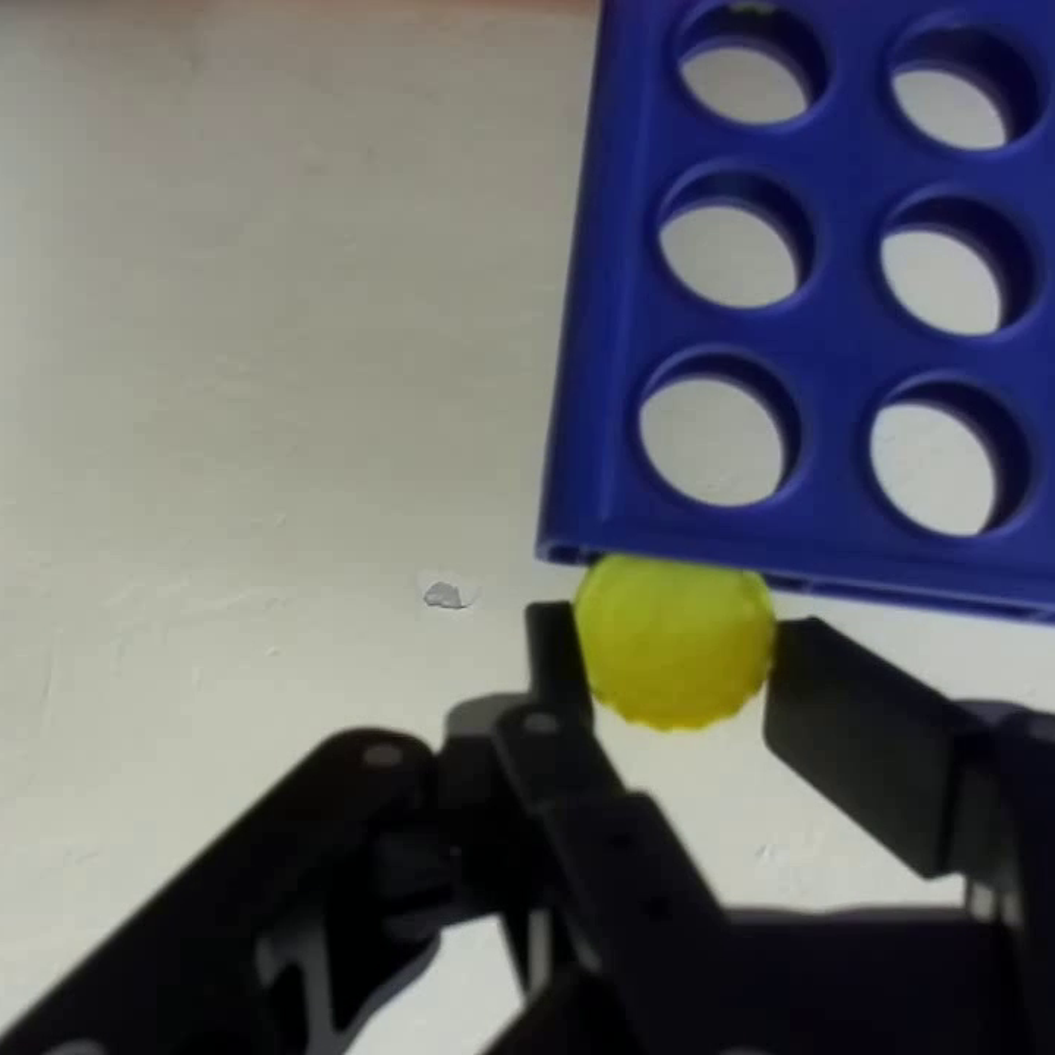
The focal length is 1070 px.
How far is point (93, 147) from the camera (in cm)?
39.6
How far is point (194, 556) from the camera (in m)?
0.364
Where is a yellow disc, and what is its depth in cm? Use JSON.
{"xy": [677, 620], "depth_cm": 15.7}
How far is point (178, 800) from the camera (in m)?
0.346
